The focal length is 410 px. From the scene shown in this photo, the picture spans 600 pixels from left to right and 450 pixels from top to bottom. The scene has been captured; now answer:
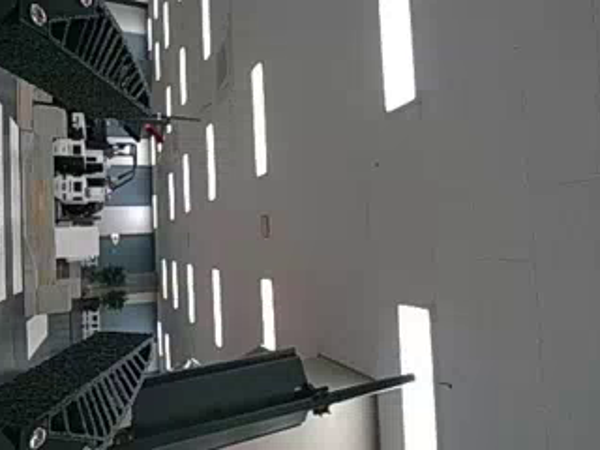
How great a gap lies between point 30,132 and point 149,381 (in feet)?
18.790

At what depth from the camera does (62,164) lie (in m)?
8.401

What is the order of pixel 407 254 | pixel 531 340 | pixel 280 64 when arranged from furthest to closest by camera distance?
pixel 280 64
pixel 407 254
pixel 531 340

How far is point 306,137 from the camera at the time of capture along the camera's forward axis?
3601 millimetres

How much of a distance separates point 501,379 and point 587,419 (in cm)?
36.8

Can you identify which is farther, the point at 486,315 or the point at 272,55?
the point at 272,55

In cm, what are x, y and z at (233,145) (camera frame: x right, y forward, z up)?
(-92.8, 570.0, 111.5)

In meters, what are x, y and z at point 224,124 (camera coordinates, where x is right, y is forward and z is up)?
(-1.147, 6.164, 1.520)

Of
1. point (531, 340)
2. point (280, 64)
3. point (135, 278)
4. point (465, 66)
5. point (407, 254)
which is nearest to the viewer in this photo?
point (531, 340)

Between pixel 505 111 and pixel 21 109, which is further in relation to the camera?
pixel 21 109

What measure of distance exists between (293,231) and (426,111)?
1988mm

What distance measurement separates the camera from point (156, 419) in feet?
5.039

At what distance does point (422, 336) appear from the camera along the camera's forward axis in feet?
7.492

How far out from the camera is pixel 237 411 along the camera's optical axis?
65.29 inches

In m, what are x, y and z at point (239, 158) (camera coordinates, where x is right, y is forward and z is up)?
(-0.814, 5.464, 0.892)

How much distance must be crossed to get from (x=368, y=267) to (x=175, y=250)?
350.10 inches

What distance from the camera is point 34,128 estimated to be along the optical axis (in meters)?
5.846

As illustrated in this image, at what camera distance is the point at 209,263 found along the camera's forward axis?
23.865ft

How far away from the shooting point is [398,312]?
2.481 meters

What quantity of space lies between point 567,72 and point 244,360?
1.716 metres

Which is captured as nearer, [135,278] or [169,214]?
[169,214]

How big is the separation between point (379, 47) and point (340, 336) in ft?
6.839

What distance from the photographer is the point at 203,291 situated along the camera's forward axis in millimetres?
7710
